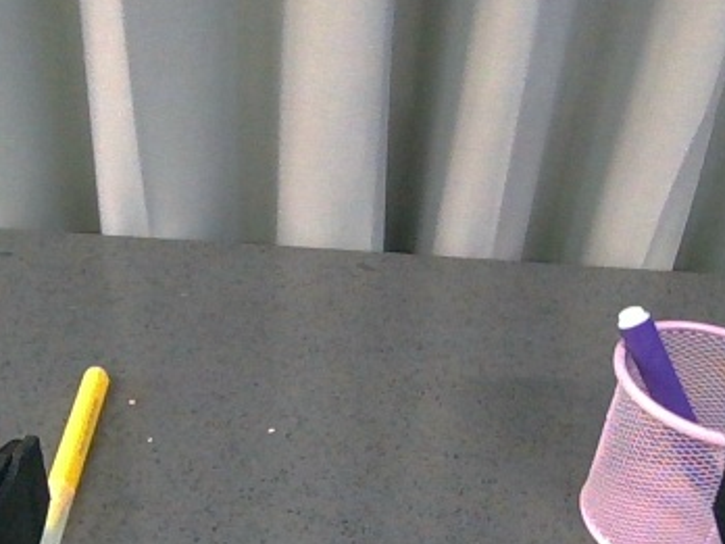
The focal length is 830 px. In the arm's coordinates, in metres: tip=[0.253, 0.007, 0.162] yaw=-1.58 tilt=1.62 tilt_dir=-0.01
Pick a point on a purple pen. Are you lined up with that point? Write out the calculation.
Purple pen: at (642, 338)
Going straight down, the gripper lands: below the image
Gap right in the image ~ 0.154 m
Gap up in the image ~ 0.250 m
Image right, in the arm's axes = (cos(yaw), sin(yaw)) = (cos(-1.58), sin(-1.58)) = (-0.009, -1.000)
Image up, in the arm's axes = (-sin(yaw), cos(yaw)) = (1.000, -0.009)
Move = gap right * image right + gap up * image up = 0.154 * (-0.009, -1.000) + 0.250 * (1.000, -0.009) = (0.249, -0.156) m
New position = tip + move = (0.253, 0.007) + (0.249, -0.156) = (0.502, -0.149) m
Distance to move = sqrt(0.249**2 + (-0.156)**2) = 0.294 m
Lined up (within 0.02 m)? 0.294 >= 0.02, so no
